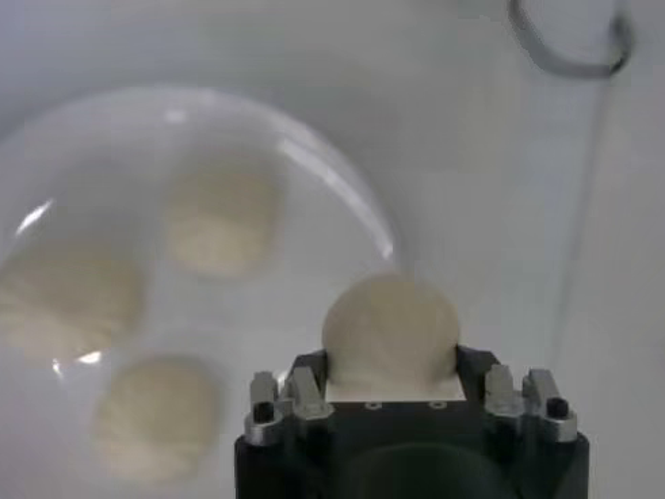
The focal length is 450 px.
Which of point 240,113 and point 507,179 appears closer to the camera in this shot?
point 240,113

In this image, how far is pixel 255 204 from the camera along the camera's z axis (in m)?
0.346

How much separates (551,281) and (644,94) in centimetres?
21.9

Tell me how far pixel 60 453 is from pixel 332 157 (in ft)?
0.936

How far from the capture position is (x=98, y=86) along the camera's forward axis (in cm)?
32.2

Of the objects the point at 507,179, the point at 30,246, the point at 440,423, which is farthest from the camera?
the point at 507,179

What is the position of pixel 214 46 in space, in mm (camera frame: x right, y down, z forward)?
(-86, -150, 341)

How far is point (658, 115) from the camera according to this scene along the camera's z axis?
0.434m

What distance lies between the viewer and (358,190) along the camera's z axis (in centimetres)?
36.4

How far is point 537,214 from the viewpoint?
0.425 m

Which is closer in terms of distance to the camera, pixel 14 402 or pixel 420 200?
pixel 14 402

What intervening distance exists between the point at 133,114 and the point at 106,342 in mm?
158

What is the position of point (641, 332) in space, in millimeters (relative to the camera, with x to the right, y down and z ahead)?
(272, 73, 366)

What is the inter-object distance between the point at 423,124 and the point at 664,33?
295 mm

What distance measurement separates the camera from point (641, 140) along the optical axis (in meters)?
0.429

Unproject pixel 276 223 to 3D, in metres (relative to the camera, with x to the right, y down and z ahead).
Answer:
(-0.042, -0.020, 0.352)

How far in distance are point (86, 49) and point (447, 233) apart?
0.307 m

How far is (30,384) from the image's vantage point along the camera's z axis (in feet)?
1.027

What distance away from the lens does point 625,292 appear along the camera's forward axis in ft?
1.283

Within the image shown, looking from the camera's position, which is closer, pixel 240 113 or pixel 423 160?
pixel 240 113

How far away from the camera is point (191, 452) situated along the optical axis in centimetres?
34.2

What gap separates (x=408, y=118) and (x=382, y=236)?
0.106 meters

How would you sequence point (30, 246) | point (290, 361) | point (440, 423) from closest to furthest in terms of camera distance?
point (440, 423) → point (30, 246) → point (290, 361)
